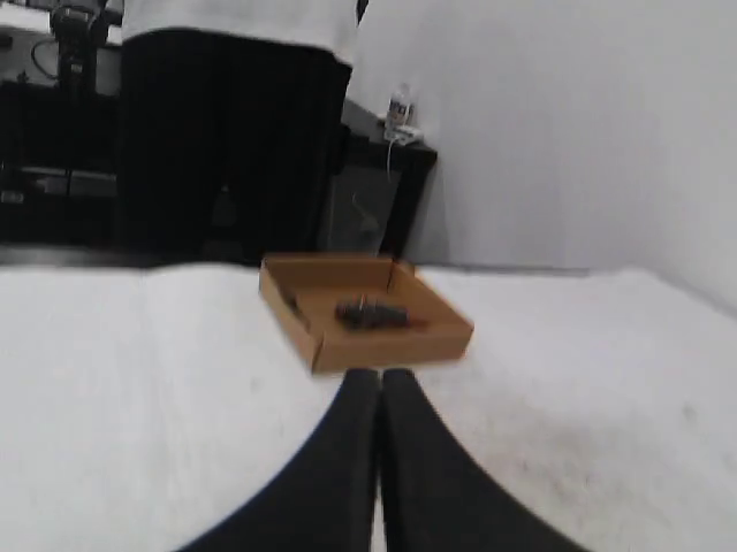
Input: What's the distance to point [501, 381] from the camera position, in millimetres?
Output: 510
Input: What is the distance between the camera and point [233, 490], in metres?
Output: 0.327
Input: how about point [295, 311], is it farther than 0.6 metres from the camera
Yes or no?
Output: no
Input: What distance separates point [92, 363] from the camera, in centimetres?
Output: 40.2
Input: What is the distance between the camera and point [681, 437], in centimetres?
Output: 49.3
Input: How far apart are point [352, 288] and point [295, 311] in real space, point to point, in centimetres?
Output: 14.1
